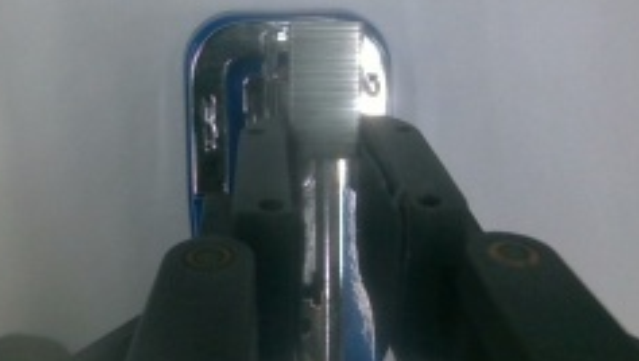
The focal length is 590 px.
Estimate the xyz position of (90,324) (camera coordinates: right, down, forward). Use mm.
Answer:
(-68, 43, 173)

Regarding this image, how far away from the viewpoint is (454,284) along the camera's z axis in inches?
3.09

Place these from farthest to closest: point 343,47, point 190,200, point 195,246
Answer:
point 190,200
point 343,47
point 195,246

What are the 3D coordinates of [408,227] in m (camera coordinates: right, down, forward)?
(0.011, 0.006, 0.078)

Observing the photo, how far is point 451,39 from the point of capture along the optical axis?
0.172 meters

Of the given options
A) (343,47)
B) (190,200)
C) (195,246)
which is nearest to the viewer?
(195,246)

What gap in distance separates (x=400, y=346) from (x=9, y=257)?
132 millimetres

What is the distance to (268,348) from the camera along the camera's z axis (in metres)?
0.080

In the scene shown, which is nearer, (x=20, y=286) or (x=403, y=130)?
(x=403, y=130)

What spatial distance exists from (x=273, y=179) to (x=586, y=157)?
130 millimetres

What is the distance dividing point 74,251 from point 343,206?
0.088 meters

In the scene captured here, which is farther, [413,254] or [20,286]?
[20,286]

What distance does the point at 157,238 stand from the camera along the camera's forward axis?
17.1 centimetres

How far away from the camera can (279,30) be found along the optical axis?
148 millimetres

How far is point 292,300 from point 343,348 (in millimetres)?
74

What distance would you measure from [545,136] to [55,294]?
6.02 inches

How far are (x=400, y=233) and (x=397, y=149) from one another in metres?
0.019

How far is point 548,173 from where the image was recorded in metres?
0.182

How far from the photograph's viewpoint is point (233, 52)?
0.489 ft

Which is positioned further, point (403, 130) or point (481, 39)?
point (481, 39)

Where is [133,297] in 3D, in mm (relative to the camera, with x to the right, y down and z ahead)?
(-55, 35, 173)

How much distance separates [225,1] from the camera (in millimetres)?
163

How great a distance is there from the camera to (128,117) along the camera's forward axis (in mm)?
165
